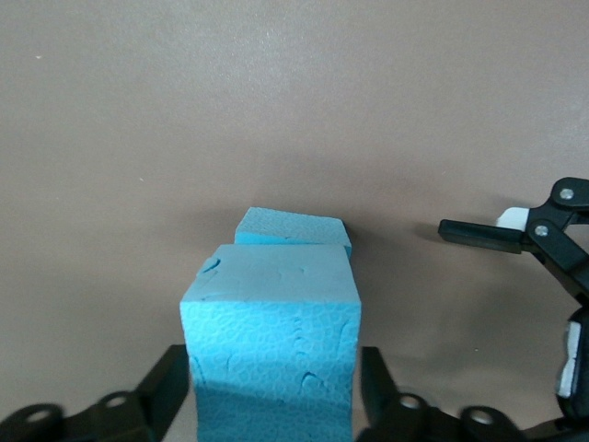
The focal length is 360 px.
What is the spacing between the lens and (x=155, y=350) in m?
0.26

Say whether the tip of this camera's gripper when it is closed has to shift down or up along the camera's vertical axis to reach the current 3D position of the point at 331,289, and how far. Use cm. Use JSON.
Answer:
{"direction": "up", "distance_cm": 4.0}

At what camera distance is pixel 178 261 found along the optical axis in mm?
238

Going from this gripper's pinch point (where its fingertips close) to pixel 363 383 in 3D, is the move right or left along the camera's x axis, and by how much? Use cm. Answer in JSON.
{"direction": "right", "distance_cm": 3.7}

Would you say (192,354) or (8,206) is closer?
(192,354)

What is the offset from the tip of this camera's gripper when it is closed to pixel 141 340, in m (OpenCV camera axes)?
(-0.101, 0.020, 0.089)

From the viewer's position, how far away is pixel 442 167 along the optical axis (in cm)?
22.4

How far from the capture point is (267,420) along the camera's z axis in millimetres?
126

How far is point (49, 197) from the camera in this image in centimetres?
22.7

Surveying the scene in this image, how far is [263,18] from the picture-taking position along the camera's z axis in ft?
0.66

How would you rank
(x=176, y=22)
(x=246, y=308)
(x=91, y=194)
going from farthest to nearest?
(x=91, y=194) > (x=176, y=22) > (x=246, y=308)

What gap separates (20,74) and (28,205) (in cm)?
7.9

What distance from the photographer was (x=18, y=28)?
20.2cm

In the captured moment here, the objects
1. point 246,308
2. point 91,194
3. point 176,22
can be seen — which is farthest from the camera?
point 91,194

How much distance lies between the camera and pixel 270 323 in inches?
4.59

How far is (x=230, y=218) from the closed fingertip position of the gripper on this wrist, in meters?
0.10

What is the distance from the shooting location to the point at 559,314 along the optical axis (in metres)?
0.25

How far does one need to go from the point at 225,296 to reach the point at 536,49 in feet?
0.74

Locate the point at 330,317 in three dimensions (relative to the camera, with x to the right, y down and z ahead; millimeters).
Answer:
(11, 30, 116)

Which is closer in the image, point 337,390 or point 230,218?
point 337,390

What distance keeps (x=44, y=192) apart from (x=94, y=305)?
0.08m

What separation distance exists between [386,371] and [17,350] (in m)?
0.27

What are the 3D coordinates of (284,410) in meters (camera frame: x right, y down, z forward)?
(-0.004, 0.065, 0.125)

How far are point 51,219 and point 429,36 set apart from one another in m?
0.26

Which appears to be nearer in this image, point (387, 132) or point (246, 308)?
point (246, 308)

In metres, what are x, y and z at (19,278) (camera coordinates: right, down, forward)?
(-0.189, 0.036, 0.241)

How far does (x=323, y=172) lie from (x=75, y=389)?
24.2 centimetres
